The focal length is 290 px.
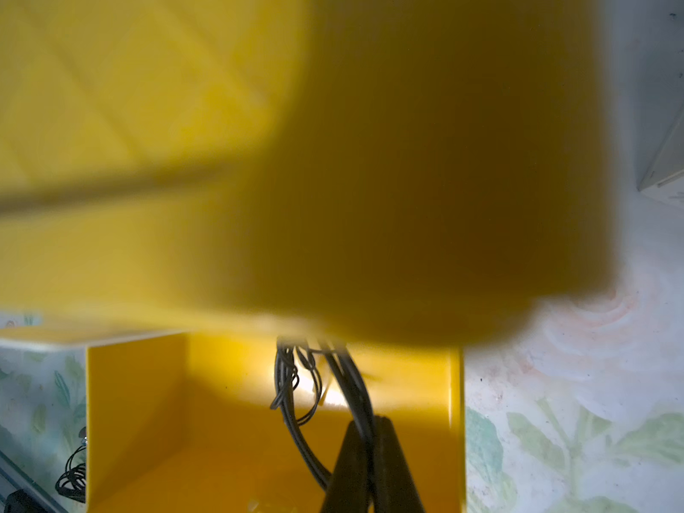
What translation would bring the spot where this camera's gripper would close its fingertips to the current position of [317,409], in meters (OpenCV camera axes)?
(-0.022, 0.034, 0.081)

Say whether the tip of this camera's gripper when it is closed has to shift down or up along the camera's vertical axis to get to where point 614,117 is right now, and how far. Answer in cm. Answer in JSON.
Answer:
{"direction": "up", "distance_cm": 14.5}

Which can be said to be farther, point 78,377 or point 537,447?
point 78,377

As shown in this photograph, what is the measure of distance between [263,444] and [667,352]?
26.7cm

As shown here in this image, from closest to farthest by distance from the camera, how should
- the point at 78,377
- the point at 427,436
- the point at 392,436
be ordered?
the point at 392,436 < the point at 427,436 < the point at 78,377

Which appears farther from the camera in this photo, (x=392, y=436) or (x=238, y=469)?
(x=238, y=469)

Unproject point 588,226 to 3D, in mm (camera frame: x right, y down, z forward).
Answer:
(175, -20, 192)

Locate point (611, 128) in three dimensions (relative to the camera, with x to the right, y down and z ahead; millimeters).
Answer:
(190, -84, 191)

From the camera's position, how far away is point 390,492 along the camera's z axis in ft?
0.204

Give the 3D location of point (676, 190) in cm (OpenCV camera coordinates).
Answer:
(20.2, -3.8, 16.0)

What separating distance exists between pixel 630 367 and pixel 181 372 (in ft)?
0.987

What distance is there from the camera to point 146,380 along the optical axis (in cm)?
17.6

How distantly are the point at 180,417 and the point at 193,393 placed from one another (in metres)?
0.015

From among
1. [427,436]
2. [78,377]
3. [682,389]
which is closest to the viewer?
[427,436]

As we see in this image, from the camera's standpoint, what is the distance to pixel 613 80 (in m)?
0.193

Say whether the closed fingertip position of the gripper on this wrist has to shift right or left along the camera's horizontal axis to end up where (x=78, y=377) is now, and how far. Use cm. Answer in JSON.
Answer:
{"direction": "left", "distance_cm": 32.9}

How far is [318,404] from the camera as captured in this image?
17.5 cm

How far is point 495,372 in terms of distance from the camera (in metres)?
0.207

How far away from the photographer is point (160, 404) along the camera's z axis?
0.603 feet

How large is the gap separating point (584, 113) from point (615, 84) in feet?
0.098

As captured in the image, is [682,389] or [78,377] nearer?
[682,389]

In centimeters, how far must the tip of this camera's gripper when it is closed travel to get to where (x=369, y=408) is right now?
0.7

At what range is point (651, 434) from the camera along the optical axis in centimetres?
17.1

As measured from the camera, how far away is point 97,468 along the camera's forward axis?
154 mm

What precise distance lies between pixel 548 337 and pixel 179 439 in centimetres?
26.2

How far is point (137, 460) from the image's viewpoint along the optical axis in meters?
0.171
